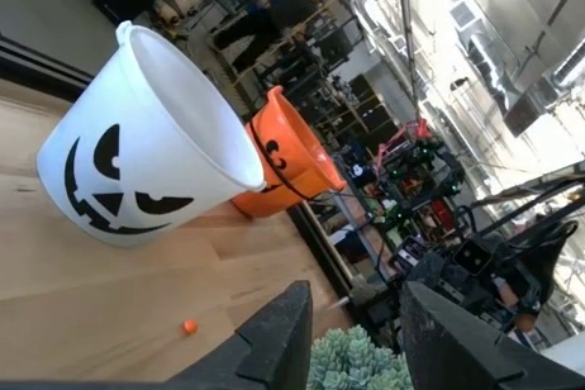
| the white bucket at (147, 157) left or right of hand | Left. |
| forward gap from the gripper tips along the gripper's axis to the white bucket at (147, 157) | 17.3 centimetres. |
